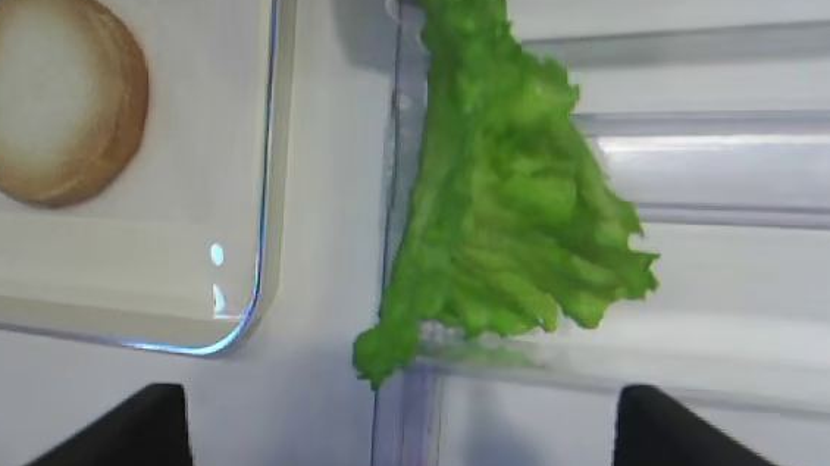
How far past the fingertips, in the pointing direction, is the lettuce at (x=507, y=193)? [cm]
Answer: Approx. 7.1 cm.
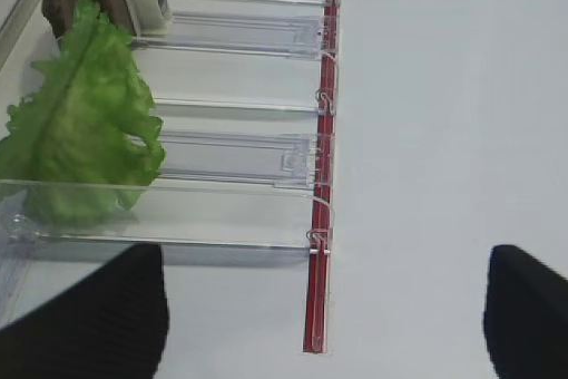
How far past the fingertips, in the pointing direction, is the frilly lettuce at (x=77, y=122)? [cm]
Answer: Approx. 16.9 cm.
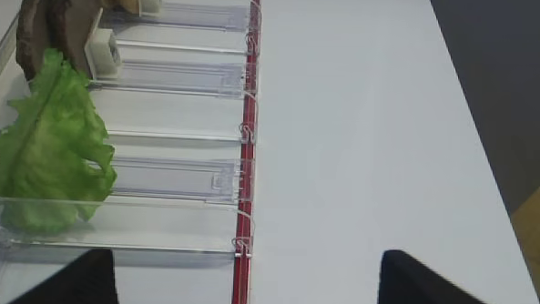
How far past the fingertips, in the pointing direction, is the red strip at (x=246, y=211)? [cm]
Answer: Approx. 19.8 cm.
